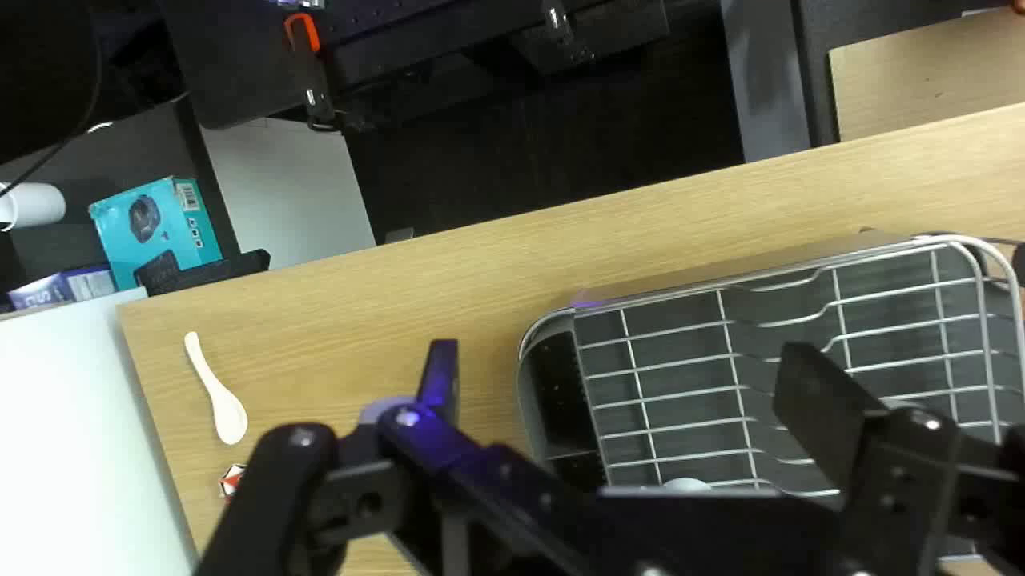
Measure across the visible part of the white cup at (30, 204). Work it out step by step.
True size ≈ 7.1 cm
Edge pixels: (26, 182), (34, 226)
Size in the image = √((34 - 26)² + (226 - 182)²) = 45 px
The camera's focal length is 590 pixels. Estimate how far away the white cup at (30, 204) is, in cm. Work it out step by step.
Depth = focal length × true size / size in the image = 590 × 7.1 / 45 = 93.1 cm
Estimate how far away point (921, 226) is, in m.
0.506
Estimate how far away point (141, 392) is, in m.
0.728
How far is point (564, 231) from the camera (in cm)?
57.0
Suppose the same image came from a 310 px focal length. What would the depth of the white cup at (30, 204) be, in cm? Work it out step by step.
Depth = focal length × true size / size in the image = 310 × 7.1 / 45 = 48.9 cm
